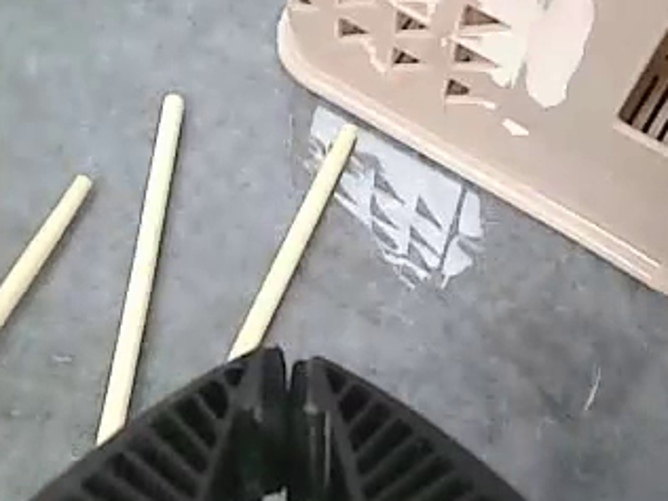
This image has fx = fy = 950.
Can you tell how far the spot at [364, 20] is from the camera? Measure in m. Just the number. 0.227
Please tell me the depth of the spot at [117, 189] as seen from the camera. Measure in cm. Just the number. 25.9
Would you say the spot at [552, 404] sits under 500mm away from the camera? Yes
